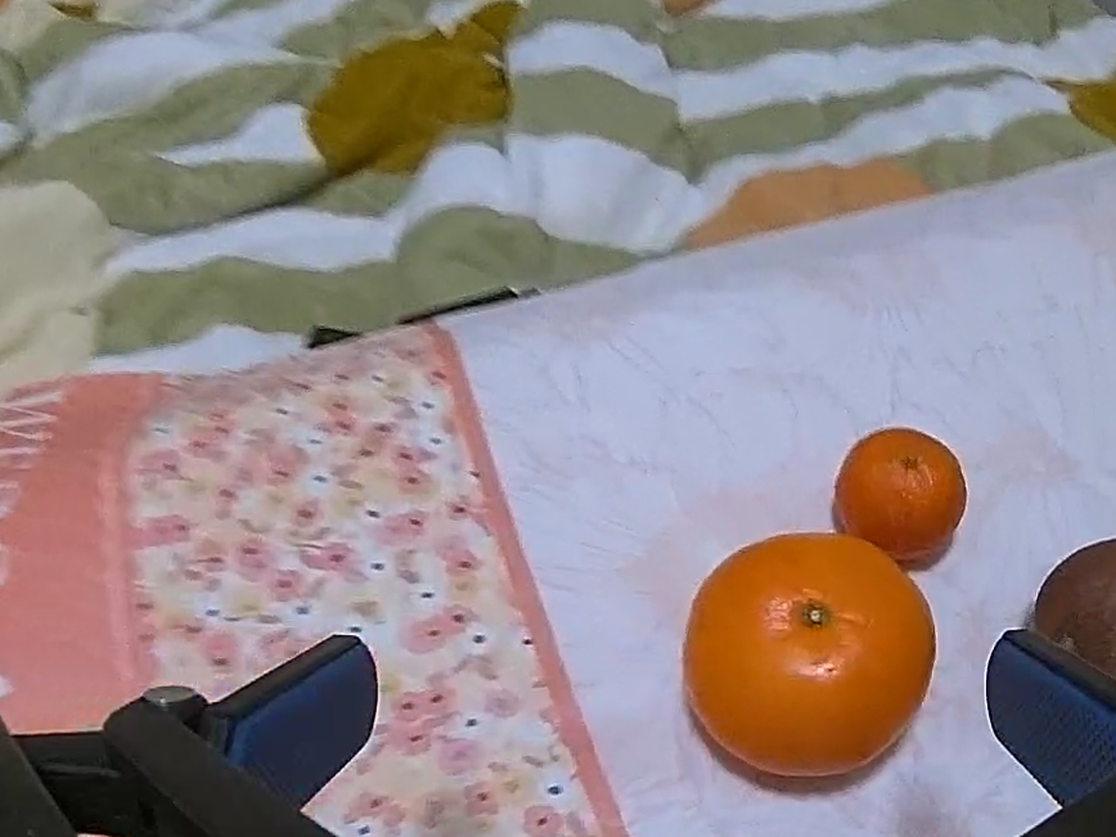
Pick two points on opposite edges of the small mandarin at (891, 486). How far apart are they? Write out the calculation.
Actual span ≈ 3.6 cm
Edge pixels: (844, 460), (959, 525)
Span in the image = √((959 - 844)² + (525 - 460)²) = 132 px
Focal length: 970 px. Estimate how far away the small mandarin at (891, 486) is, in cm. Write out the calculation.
Distance = focal length × actual span / span in the image = 970 × 3.6 / 132 = 26.5 cm
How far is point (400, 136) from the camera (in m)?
0.627
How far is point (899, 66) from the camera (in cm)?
75.0
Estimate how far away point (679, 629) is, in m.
0.246
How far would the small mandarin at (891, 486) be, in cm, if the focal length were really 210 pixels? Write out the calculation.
Distance = focal length × actual span / span in the image = 210 × 3.6 / 132 = 5.7 cm
